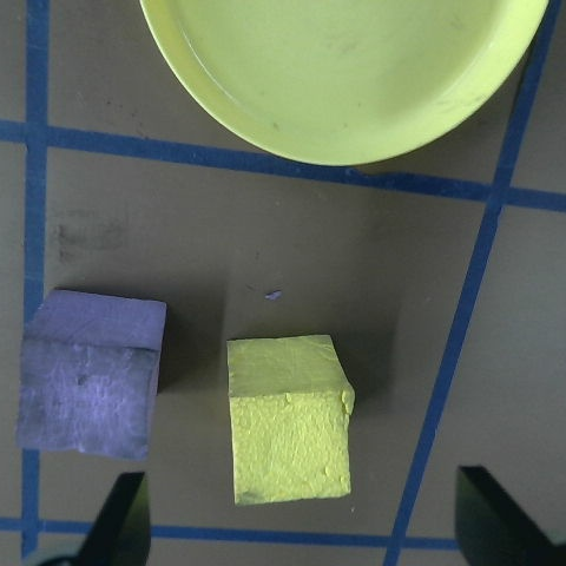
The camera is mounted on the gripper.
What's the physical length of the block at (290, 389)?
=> 83 millimeters
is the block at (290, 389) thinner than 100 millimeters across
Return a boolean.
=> true
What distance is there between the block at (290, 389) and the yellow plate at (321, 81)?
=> 147 millimeters
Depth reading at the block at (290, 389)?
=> 257 millimeters
